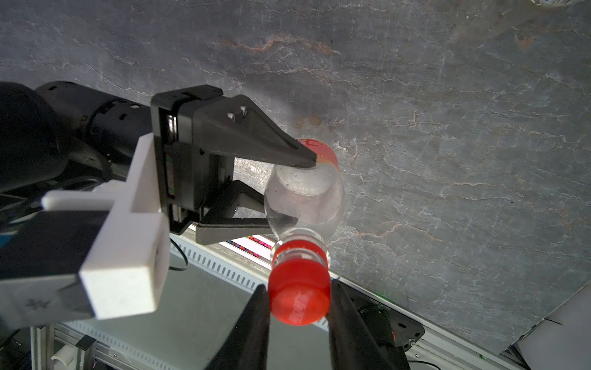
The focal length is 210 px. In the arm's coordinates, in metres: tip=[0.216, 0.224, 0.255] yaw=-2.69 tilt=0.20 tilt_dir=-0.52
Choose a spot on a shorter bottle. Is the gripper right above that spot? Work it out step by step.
Shorter bottle: pixel (296, 261)
Spot straight below the gripper: (298, 298)
Error right in the picture ~ -0.001 m
Error up in the picture ~ 0.016 m
Picture right, in the arm's axes = (cos(yaw), sin(yaw)) = (cos(-2.69), sin(-2.69)) = (-0.900, -0.436)
Picture up, in the arm's axes = (-sin(yaw), cos(yaw)) = (0.436, -0.900)
Move = error right * picture right + error up * picture up = -0.001 * (-0.900, -0.436) + 0.016 * (0.436, -0.900) = (0.008, -0.014) m
Goal = tip + move = (0.216, 0.224) + (0.008, -0.014) = (0.224, 0.210) m
Length of the move = sqrt(0.008**2 + (-0.014)**2) = 0.016 m
Lined up (within 0.02 m)? 0.016 < 0.02, so yes
